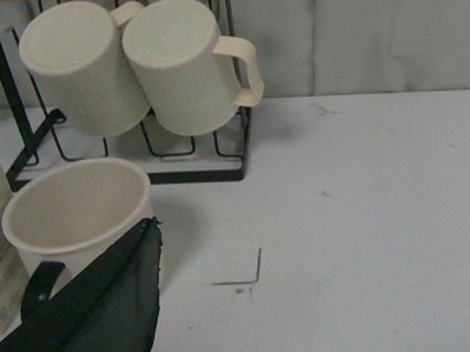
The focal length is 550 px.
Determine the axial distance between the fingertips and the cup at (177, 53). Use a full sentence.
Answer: Ignoring sideways offset, the cup at (177, 53) is ahead of the fingertips along the gripper's axis by 301 millimeters.
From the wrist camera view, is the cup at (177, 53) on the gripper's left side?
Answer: yes
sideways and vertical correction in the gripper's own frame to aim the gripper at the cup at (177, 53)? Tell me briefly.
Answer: You'd move 115 millimeters to the left and 109 millimeters down.
